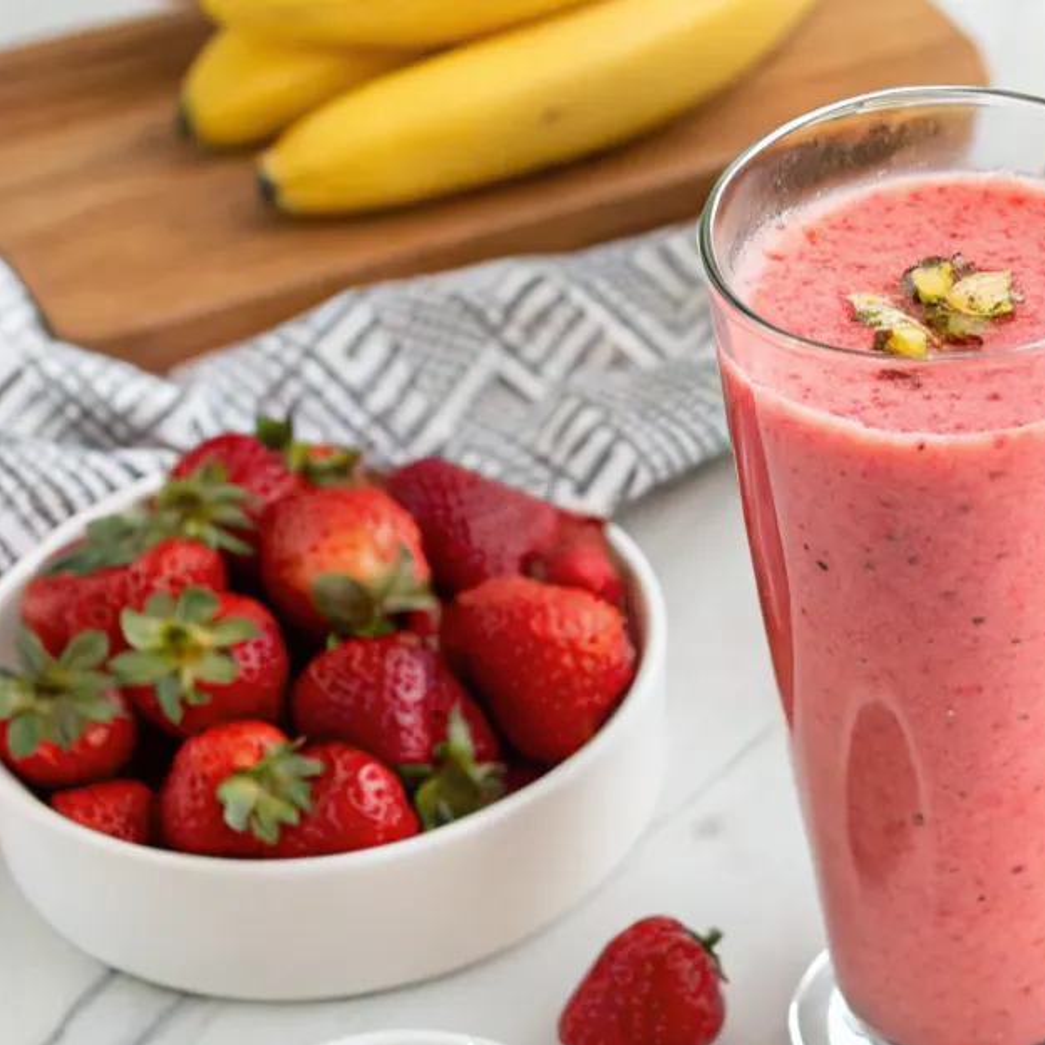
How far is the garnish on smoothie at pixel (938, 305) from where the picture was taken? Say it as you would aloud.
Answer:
five hundred twelve millimetres
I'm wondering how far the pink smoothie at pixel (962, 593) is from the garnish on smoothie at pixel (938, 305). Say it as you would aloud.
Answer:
forty-seven millimetres
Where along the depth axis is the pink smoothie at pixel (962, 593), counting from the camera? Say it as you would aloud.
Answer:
five hundred twenty millimetres
